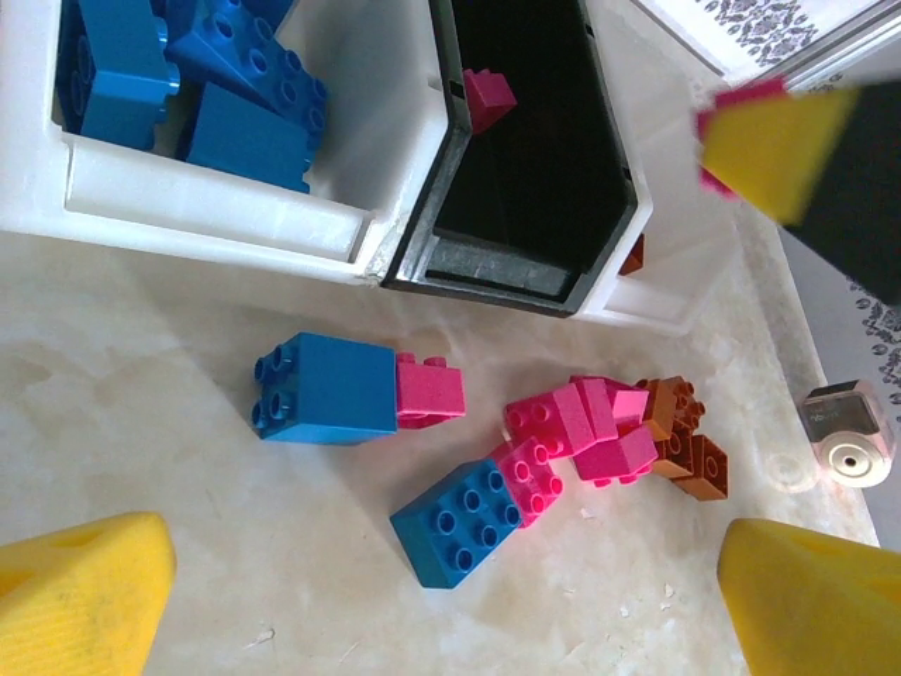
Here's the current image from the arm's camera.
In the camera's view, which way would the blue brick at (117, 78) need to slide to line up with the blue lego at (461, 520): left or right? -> right
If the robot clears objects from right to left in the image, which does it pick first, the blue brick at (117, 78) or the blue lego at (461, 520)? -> the blue lego
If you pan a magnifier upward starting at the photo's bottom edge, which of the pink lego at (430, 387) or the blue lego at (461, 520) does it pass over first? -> the blue lego
